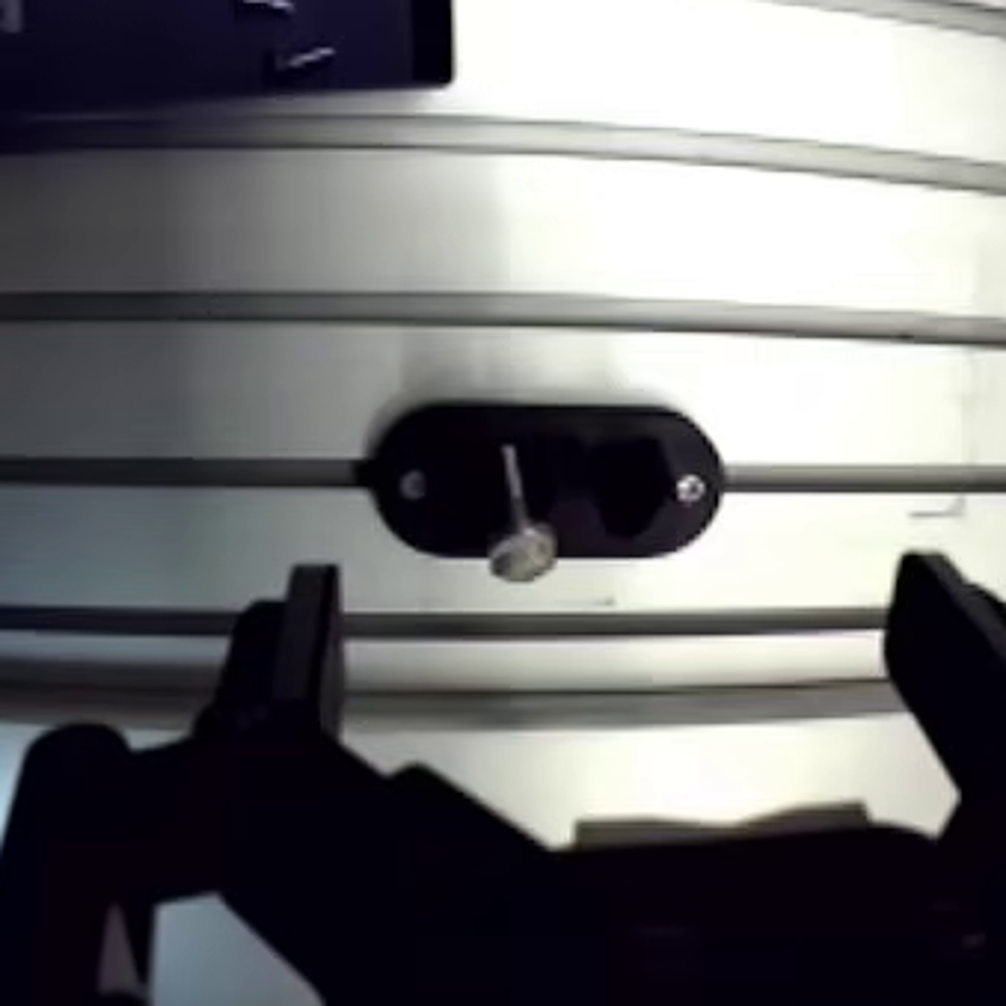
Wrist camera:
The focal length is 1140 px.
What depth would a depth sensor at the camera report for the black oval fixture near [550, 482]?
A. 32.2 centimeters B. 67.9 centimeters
A.

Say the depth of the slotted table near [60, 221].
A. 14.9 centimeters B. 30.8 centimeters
B.

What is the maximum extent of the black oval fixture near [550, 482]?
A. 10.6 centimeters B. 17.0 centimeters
A.

